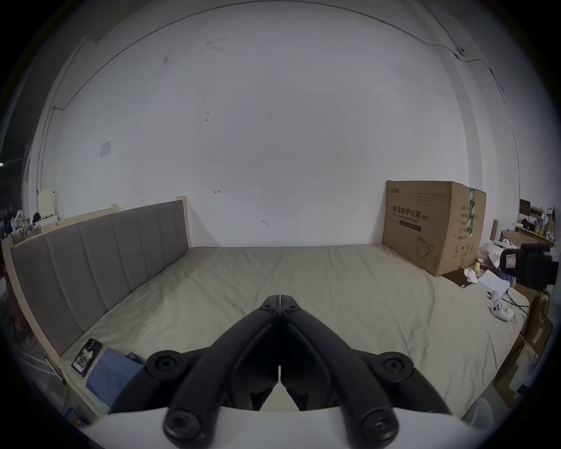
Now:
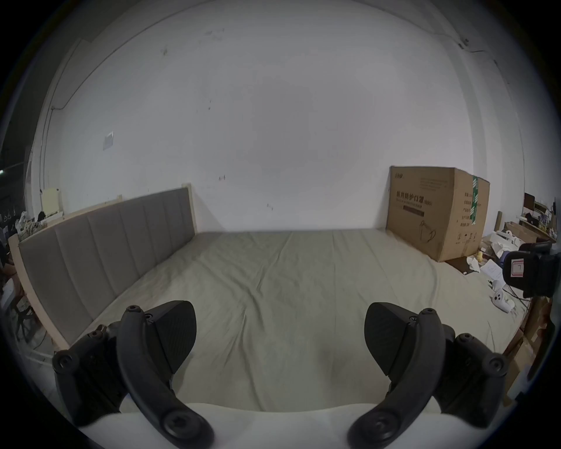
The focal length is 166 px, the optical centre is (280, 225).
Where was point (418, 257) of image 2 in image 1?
[415, 272]
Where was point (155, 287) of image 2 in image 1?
[147, 303]
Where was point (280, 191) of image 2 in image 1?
[275, 207]
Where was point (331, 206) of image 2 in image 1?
[327, 222]
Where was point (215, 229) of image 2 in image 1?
[209, 243]
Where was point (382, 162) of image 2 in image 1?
[378, 178]
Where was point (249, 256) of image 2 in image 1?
[243, 274]
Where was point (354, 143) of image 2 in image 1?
[351, 158]
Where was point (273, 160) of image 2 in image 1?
[269, 175]
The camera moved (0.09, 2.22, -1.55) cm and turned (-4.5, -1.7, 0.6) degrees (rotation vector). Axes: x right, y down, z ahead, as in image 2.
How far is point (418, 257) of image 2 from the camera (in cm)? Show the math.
Same point in image 1: (415, 272)
Lens distortion: too large to triangulate
Depth by eye ≈ 67.0 cm
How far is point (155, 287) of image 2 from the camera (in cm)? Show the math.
Same point in image 1: (147, 303)
Lens distortion: too large to triangulate
Depth by eye ≈ 50.9 cm
